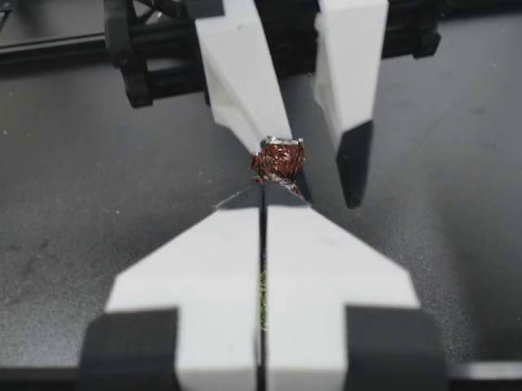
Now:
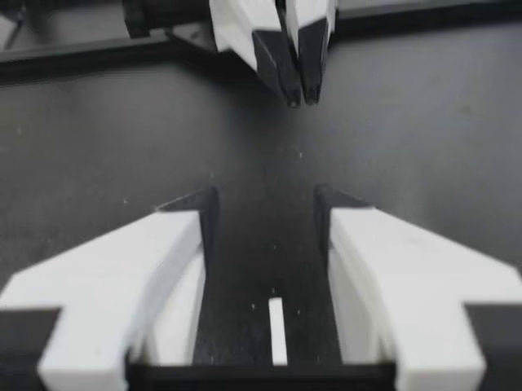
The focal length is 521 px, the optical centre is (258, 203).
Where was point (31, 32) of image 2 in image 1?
[19, 19]
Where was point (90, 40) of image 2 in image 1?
[81, 29]
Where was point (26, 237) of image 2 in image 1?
[19, 251]
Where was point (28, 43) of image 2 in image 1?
[17, 33]
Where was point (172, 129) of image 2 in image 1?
[170, 129]
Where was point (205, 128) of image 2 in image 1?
[206, 127]
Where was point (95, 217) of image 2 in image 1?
[91, 229]
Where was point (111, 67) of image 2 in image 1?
[104, 59]
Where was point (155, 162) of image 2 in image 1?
[153, 166]
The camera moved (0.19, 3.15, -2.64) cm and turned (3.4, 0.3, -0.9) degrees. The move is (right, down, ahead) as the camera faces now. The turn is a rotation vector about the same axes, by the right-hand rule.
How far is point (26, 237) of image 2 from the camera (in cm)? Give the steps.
In image 1: (19, 251)
Lens distortion: small
With the camera's turn undone = (19, 251) rotated by (-3.4, -0.3, 0.9) degrees = (13, 279)
Disparity in y = 279 − 237 = 42 px
Pixels from centre = 279 − 203 = 76 px
Depth = (focal length × move down − pixels from centre × move ahead) / disparity = (521 × 3.15 − 76 × (-2.64)) / 42 = (1641.15 − (-200.64)) / 42 = 1841.79 / 42 = 43.9 cm
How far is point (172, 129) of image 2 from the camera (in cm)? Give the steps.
In image 1: (170, 129)
Lens distortion: small
With the camera's turn undone = (170, 129) rotated by (-3.4, -0.3, 0.9) degrees = (169, 159)
Disparity in y = 159 − 129 = 30 px
Pixels from centre = 159 − 203 = -44 px
Depth = (focal length × move down − pixels from centre × move ahead) / disparity = (521 × 3.15 − (-44) × (-2.64)) / 30 = (1641.15 − 116.16) / 30 = 1524.99 / 30 = 50.8 cm
